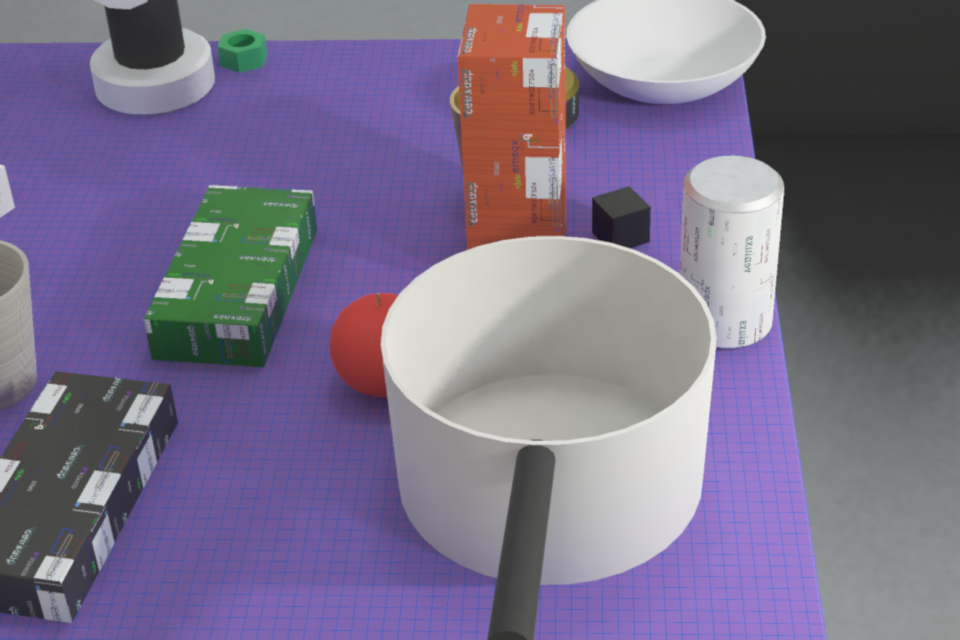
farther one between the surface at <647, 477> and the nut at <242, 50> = The nut at <242, 50>.
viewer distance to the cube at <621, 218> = 1.25 metres.
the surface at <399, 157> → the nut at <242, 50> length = 0.21 metres.
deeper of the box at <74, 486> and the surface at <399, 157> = The surface at <399, 157>.
